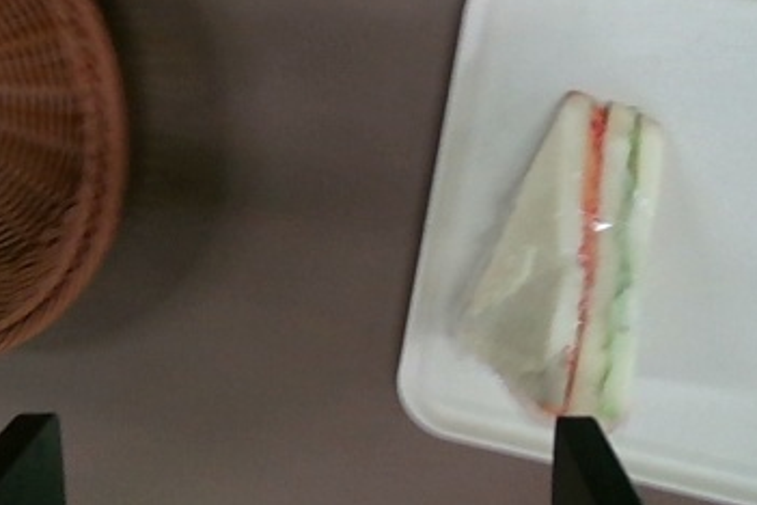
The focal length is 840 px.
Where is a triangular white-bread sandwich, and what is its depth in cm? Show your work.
Position in the image: (551, 318)
Edges: (535, 405), (600, 103)
Span in pixels = √((600 - 535)² + (405 - 103)²) = 309 px
Actual span ≈ 14.6 cm
Distance from the camera = focal length · actual span / span in pixels = 840 · 14.6 / 309 = 39.7 cm
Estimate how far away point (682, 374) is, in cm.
43.4
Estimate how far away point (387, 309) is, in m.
0.458
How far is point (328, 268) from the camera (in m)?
0.457
